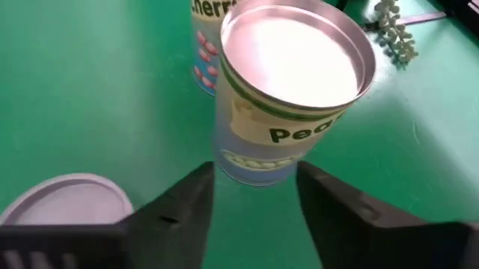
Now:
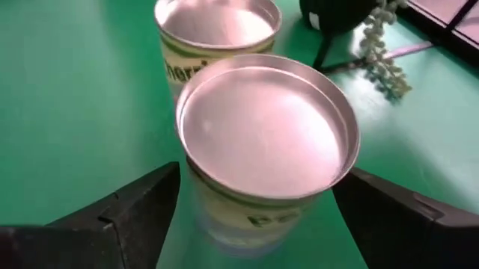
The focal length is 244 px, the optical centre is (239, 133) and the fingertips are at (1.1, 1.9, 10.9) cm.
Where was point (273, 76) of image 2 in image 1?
[304, 19]
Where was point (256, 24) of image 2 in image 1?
out of view
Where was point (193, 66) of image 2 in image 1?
[222, 1]
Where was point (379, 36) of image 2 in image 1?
[394, 1]
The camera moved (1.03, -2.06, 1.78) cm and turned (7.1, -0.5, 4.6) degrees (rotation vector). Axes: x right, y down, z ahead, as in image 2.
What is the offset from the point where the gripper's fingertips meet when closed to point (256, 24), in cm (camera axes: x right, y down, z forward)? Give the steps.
Match in image 1: out of view, so can't triangulate
Estimated depth ≈ 13.5 cm
Right of the camera = (x - centre x) * depth / focal length = (256 - 239) * 13.5 / 244 = 0.9 cm
Down from the camera = (y - centre y) * depth / focal length = (24 - 133) * 13.5 / 244 = -6.0 cm
From the fingertips = (right, down, depth) - fingertips = (0.9, -6.0, 13.5) - (1.1, 1.9, 10.9) = (-0.2, -7.9, 2.6) cm
If I closed now, would that point be between the fingertips? no
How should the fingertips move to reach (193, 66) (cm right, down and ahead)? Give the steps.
Match in image 1: (222, 1)
Lens distortion: small
Corrected for the turn = (222, 1) rotated by (-7.1, 0.5, -4.6) degrees = (216, 39)
Parallax in y = 39 - 66 = -27 px
Pixels from centre = 39 - 133 = -94 px
Depth = (focal length * move down - pixels from centre * move ahead) / parallax = (244 * (-2.06) - (-94) * 1.78) / (-27) = (-502.64 - (-167.32)) / (-27) = -335.32 / (-27) = 12.4 cm
Right of the camera = (x - centre x) * depth / focal length = (193 - 239) * 12.4 / 244 = -2.3 cm
Down from the camera = (y - centre y) * depth / focal length = (66 - 133) * 12.4 / 244 = -3.4 cm
From the fingertips = (right, down, depth) - fingertips = (-2.3, -3.4, 12.4) - (1.1, 1.9, 10.9) = (-3.4, -5.3, 1.5) cm
If I closed now, would that point be between the fingertips? no
